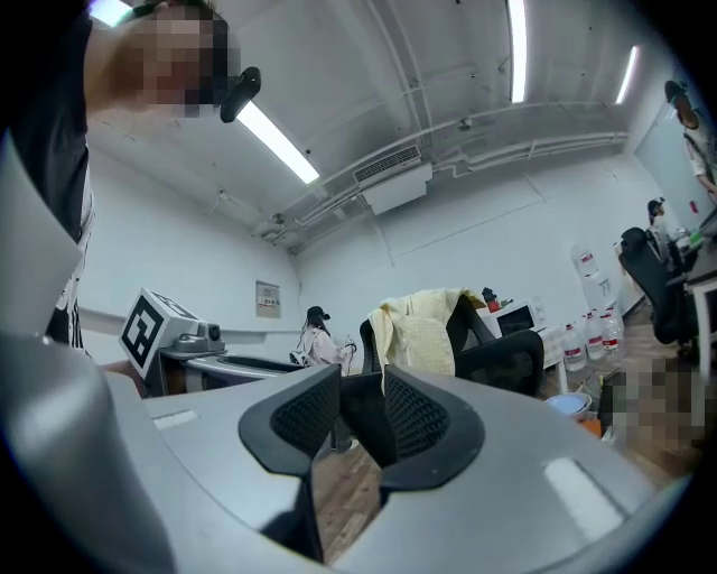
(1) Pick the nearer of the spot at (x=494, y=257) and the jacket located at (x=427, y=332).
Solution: Closer: the jacket located at (x=427, y=332)
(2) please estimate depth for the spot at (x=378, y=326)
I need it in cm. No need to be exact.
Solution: Depth: 35 cm.
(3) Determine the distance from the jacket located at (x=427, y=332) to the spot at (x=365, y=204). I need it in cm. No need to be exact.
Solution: About 283 cm.
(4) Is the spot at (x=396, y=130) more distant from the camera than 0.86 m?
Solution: yes
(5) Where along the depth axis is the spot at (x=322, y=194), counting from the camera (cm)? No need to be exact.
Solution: 239 cm or so.
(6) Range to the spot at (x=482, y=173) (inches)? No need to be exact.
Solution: It's about 86 in away.
